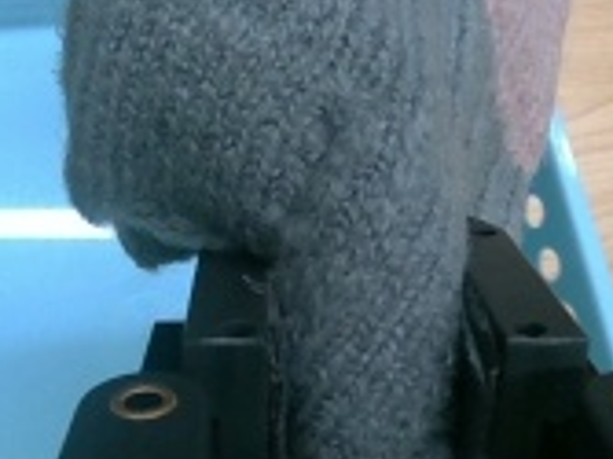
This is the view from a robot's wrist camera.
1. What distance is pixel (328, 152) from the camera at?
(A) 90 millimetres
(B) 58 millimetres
A
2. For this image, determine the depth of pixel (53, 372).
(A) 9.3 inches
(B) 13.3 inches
A
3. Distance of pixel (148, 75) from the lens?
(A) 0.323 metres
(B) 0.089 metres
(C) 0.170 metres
B
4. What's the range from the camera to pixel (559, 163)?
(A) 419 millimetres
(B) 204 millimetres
B
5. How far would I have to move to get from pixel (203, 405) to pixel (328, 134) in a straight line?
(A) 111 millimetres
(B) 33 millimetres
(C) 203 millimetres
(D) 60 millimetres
B
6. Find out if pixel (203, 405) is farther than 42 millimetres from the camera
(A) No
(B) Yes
B
